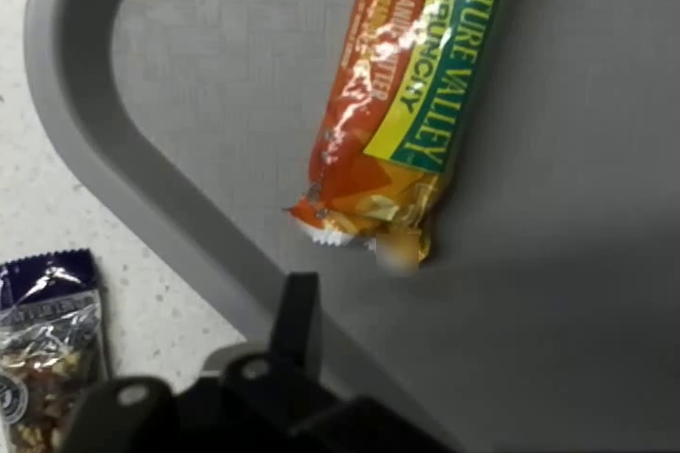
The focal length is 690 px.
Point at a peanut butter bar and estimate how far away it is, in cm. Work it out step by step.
Position in the image: (417, 65)
Opposite edges: (346, 33), (474, 77)
Apparent size = √((474 − 346)² + (77 − 33)²) = 135 px
Actual size ≈ 3.9 cm
Depth = focal length × actual size / apparent size = 690 × 3.9 / 135 = 19.9 cm
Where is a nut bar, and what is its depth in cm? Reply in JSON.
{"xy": [42, 379], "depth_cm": 23.0}
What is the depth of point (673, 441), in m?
0.24
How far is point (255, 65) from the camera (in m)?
0.22
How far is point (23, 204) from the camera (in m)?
0.24
